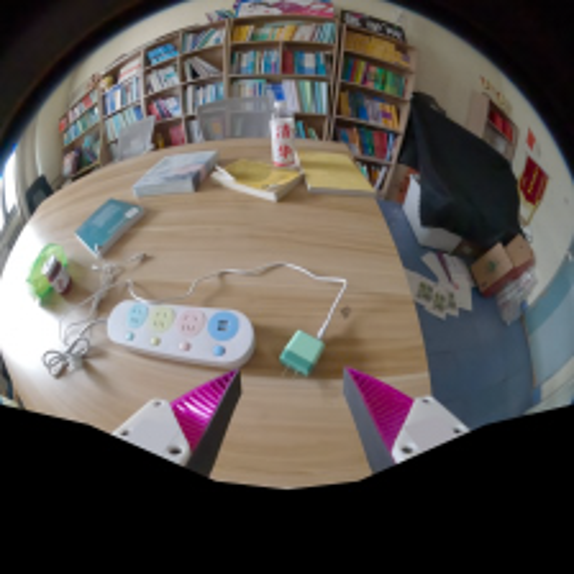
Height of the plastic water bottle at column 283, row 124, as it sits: 8 inches
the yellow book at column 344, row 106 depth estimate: 51 inches
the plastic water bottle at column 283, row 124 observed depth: 18 inches
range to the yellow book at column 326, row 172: 22 inches
